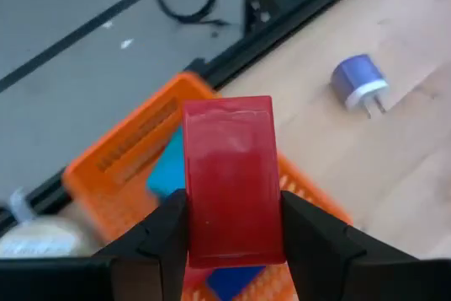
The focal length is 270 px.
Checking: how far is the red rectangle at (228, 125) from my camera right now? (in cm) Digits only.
9.8

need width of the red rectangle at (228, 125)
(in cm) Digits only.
3.2

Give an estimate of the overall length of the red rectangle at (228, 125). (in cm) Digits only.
6.0

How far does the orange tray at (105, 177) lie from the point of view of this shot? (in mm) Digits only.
206

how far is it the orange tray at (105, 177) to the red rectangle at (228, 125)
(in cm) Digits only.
14.1

